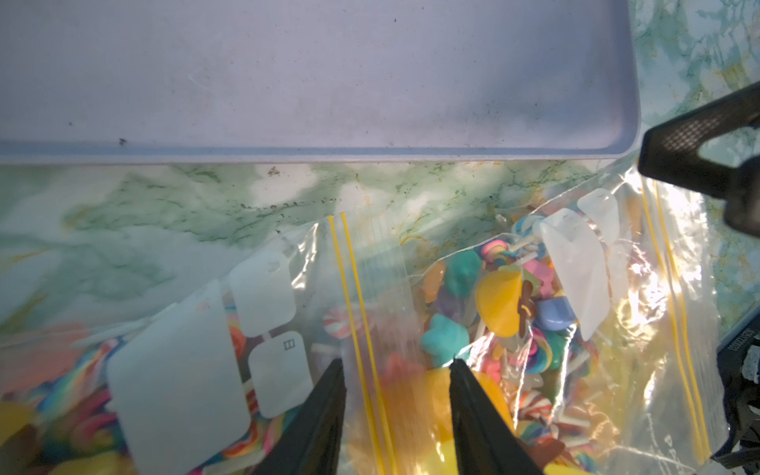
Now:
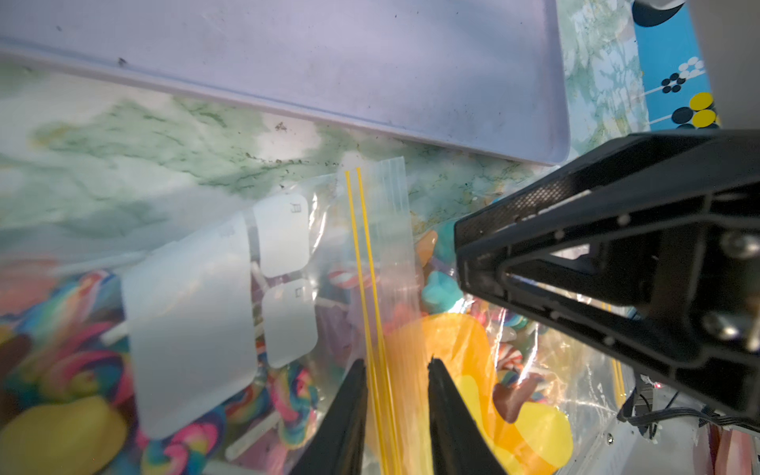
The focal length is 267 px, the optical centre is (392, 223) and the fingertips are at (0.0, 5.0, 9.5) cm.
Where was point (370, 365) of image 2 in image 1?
[366, 417]
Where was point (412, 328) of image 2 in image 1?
[410, 381]
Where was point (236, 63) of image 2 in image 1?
[223, 118]
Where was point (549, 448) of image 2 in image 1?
out of view
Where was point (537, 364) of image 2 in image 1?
[573, 411]
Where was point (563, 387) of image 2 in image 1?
[615, 432]
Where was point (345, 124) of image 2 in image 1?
[338, 158]
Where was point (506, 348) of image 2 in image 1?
[530, 395]
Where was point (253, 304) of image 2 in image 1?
[239, 363]
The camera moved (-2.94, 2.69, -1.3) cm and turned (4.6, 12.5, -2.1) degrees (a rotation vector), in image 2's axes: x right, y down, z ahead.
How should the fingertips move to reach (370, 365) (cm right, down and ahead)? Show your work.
In image 1: (366, 417)
Lens distortion: small
With the camera's turn undone = (366, 417) rotated by (-4.6, -12.5, 2.1) degrees = (292, 461)
Shift in y = 461 − 365 = 96 px
Pixels from centre = 461 − 223 = 238 px
Depth = (focal length × move down − pixels from centre × move ahead) ÷ shift = (267 × 2.69 − 238 × (-1.3)) ÷ 96 = (718.23 − (-309.4)) ÷ 96 = 1027.63 ÷ 96 = 10.7 cm
Right of the camera ≈ -0.9 cm
Down from the camera ≈ 5.4 cm
From the fingertips = (right, down, depth) − fingertips = (-0.9, 5.4, 10.7) − (0.0, 5.0, 9.5) = (-0.9, 0.4, 1.2) cm
Would the fingertips close on that exact spot? maybe
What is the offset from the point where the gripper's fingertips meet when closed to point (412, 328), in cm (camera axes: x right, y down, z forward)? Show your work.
In image 1: (410, 381)
Lens distortion: small
With the camera's turn undone = (410, 381) rotated by (-4.6, -12.5, 2.1) degrees = (344, 413)
Shift in y = 413 − 328 = 85 px
Pixels from centre = 413 − 223 = 190 px
Depth = (focal length × move down − pixels from centre × move ahead) ÷ shift = (267 × 2.69 − 190 × (-1.3)) ÷ 85 = (718.23 − (-247)) ÷ 85 = 965.23 ÷ 85 = 11.4 cm
Right of the camera ≈ 0.8 cm
Down from the camera ≈ 4.2 cm
From the fingertips = (right, down, depth) − fingertips = (0.8, 4.2, 11.4) − (0.0, 5.0, 9.5) = (0.8, -0.8, 1.9) cm
Would the fingertips close on that exact spot? no
